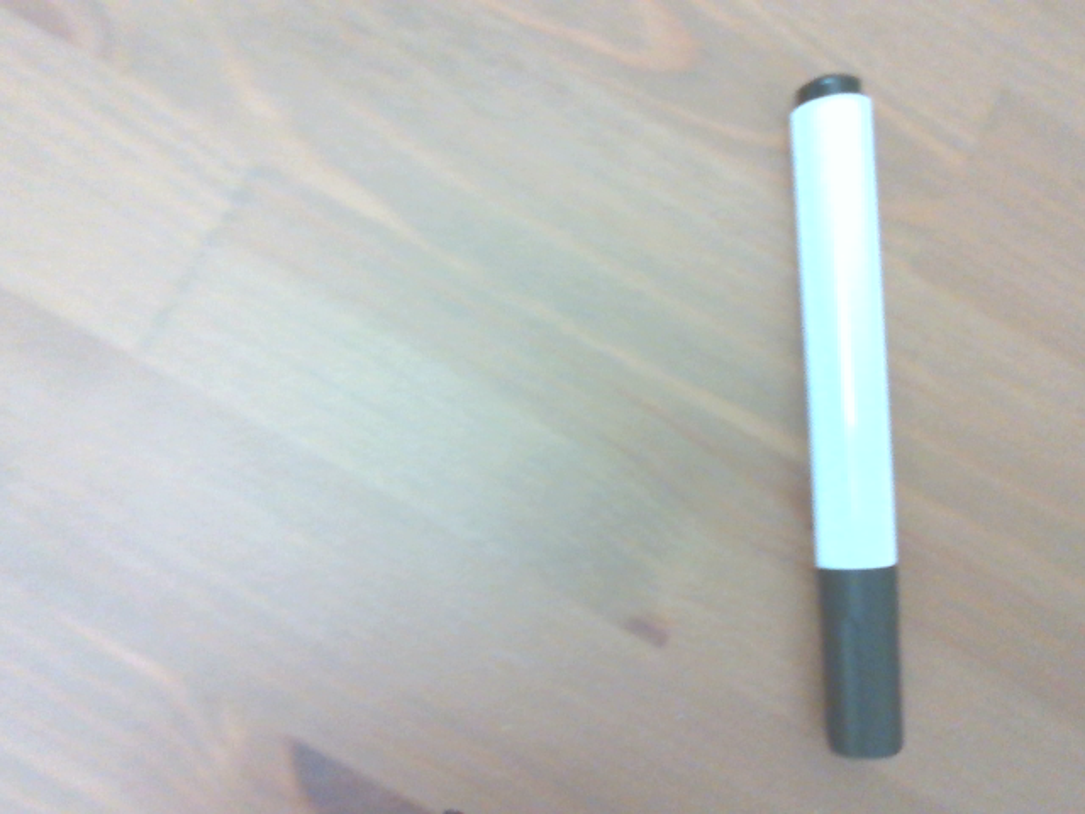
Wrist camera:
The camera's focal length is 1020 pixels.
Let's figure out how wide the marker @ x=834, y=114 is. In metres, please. 0.015 metres
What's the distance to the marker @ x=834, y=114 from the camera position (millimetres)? 199 millimetres
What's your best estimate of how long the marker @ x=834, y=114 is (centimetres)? 13.0 centimetres
